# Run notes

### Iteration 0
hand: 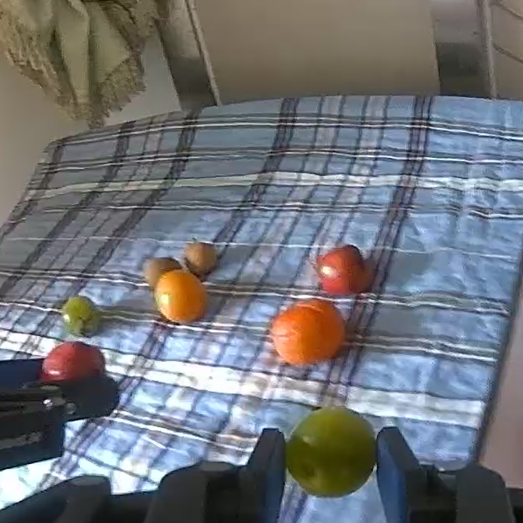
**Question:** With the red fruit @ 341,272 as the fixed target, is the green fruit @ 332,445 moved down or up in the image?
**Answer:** Up.

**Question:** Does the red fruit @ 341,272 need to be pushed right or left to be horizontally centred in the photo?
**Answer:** Left.


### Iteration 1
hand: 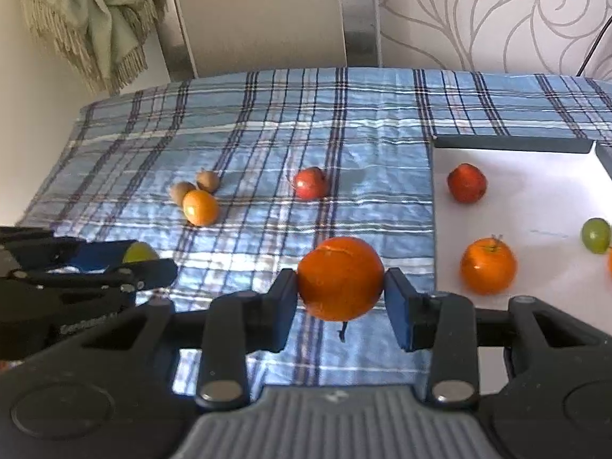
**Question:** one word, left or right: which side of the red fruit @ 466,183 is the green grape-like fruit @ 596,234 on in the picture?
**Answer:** Right.

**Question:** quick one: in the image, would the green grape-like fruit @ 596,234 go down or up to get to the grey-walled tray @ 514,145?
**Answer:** Up.

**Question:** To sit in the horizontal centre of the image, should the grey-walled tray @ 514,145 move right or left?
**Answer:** Left.


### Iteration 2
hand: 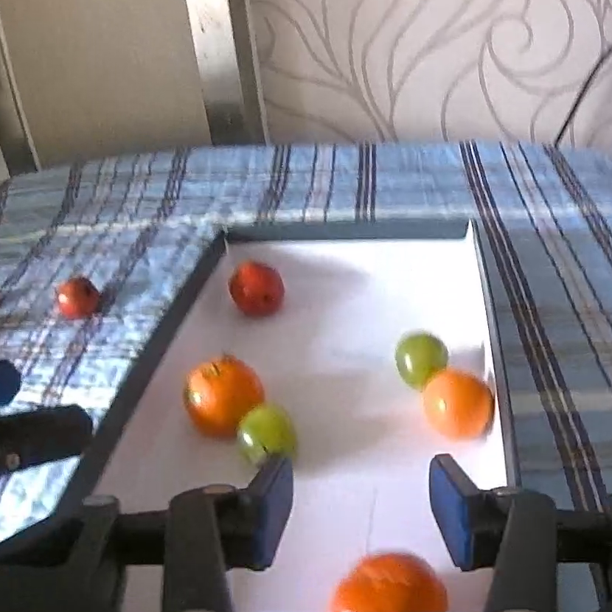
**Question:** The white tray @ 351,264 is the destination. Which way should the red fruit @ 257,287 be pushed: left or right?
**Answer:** Right.

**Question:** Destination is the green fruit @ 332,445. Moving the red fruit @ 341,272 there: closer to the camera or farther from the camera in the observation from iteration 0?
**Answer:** Closer.

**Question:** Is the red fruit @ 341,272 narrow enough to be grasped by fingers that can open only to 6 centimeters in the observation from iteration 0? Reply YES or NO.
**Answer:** YES.

